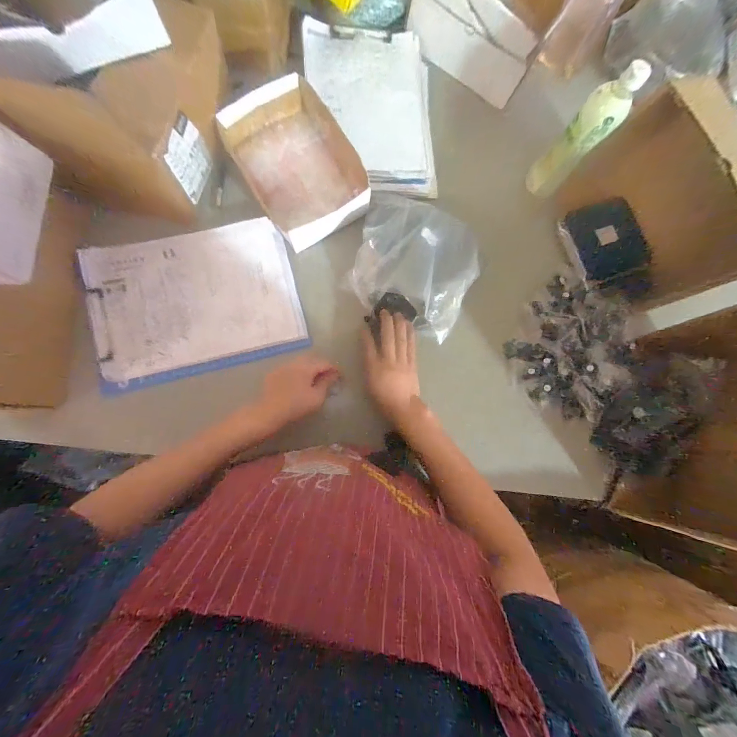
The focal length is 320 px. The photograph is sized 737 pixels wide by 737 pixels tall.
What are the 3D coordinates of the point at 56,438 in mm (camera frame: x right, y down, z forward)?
(-430, 95, 442)

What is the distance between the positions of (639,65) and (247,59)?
609mm

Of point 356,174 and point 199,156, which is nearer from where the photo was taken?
point 199,156

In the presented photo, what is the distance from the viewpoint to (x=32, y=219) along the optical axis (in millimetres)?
360

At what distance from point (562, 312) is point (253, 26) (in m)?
0.725

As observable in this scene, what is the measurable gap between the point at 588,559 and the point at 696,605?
13.2 cm

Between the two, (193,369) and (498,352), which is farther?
(498,352)

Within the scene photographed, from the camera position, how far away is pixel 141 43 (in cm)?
41.8

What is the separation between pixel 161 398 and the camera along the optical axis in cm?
48.4

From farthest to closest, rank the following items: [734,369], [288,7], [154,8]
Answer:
[288,7], [734,369], [154,8]

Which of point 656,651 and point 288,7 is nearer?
point 656,651

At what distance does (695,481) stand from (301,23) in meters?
0.987

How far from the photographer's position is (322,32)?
59.8cm

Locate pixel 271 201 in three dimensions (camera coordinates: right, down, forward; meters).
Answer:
(-0.162, -0.278, 0.537)

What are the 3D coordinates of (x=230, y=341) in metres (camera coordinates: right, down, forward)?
(-0.220, -0.044, 0.510)

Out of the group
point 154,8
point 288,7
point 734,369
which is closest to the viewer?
point 154,8

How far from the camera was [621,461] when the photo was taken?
1.784 feet

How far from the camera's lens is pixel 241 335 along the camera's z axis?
20.21 inches

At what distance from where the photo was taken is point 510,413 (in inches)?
22.14

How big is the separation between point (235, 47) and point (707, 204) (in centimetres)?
79.1

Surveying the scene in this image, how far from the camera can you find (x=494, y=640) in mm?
211

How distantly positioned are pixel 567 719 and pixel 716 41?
1140 mm

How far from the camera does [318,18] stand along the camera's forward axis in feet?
1.909
